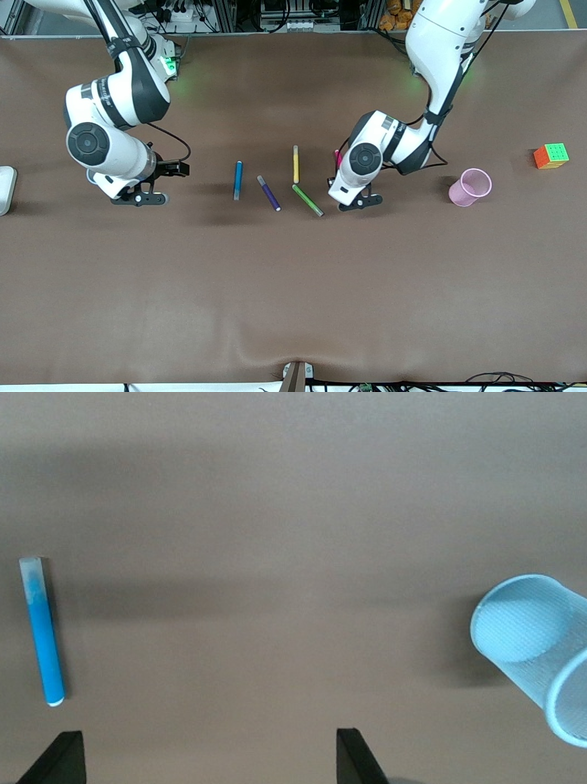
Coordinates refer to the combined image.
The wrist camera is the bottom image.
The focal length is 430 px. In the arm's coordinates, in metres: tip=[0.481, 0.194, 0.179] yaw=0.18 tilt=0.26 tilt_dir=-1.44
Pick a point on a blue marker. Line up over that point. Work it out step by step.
Blue marker: at (44, 630)
Spot straight below the gripper: (225, 571)
Gap right in the picture ≈ -0.145 m
Gap up in the picture ≈ -0.044 m
Picture right, in the arm's axes = (cos(yaw), sin(yaw)) = (cos(0.18), sin(0.18)) = (0.984, 0.179)
Picture up, in the arm's axes = (-sin(yaw), cos(yaw)) = (-0.179, 0.984)
Move = gap right × picture right + gap up × picture up = -0.145 × (0.984, 0.179) + (-0.044) × (-0.179, 0.984) = (-0.135, -0.069) m
Goal = tip + move = (0.481, 0.194) + (-0.135, -0.069) = (0.346, 0.125) m
Length of the move = √((-0.135)² + (-0.069)²) = 0.152 m
Already lined up (within 0.02 m)? 0.152 ≥ 0.02, so no
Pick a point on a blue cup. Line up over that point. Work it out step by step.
Blue cup: at (540, 651)
Spot straight below the gripper: (225, 571)
Gap right in the picture ≈ 0.216 m
Gap up in the picture ≈ -0.037 m
Picture right, in the arm's axes = (cos(yaw), sin(yaw)) = (cos(0.18), sin(0.18)) = (0.984, 0.179)
Picture up, in the arm's axes = (-sin(yaw), cos(yaw)) = (-0.179, 0.984)
Move = gap right × picture right + gap up × picture up = 0.216 × (0.984, 0.179) + (-0.037) × (-0.179, 0.984) = (0.219, 0.002) m
Goal = tip + move = (0.481, 0.194) + (0.219, 0.002) = (0.700, 0.196) m
Length of the move = √(0.219² + 0.002²) = 0.219 m
Already lined up (within 0.02 m)? 0.219 ≥ 0.02, so no
